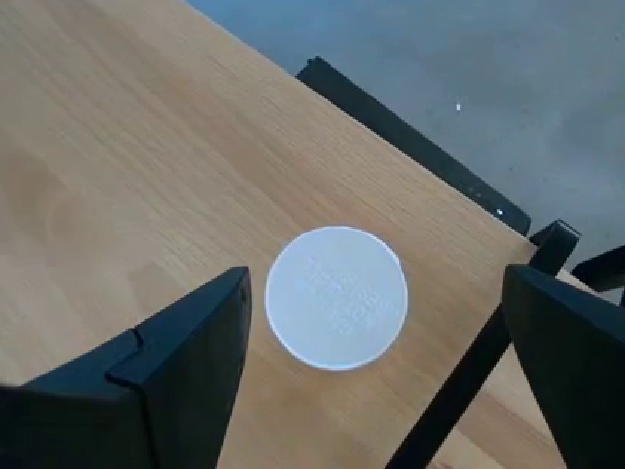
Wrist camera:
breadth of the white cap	4.4 centimeters.
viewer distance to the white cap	15.0 centimeters.
